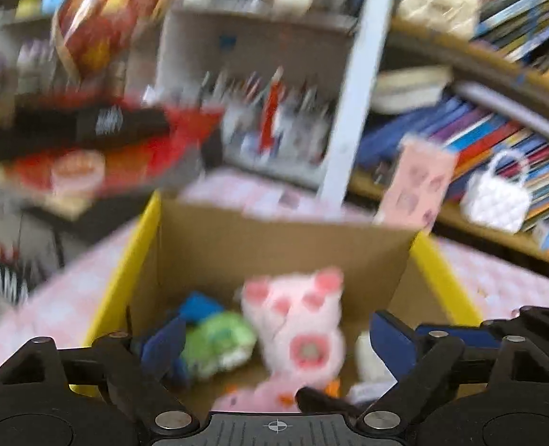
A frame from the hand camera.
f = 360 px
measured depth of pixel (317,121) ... 73.0 cm
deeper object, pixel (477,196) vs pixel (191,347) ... Pixel (477,196)
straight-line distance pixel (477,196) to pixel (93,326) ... 57.7 cm
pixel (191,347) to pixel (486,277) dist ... 45.5 cm
